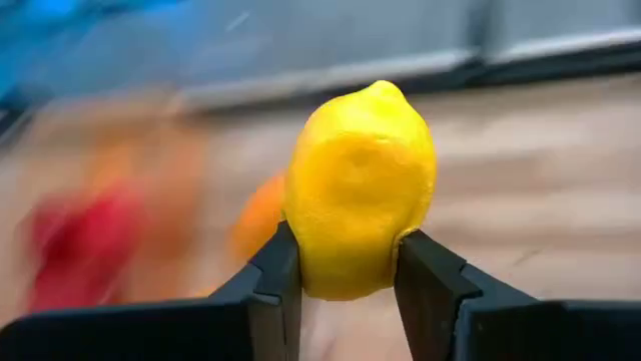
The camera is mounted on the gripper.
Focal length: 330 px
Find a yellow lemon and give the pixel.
(x=361, y=191)
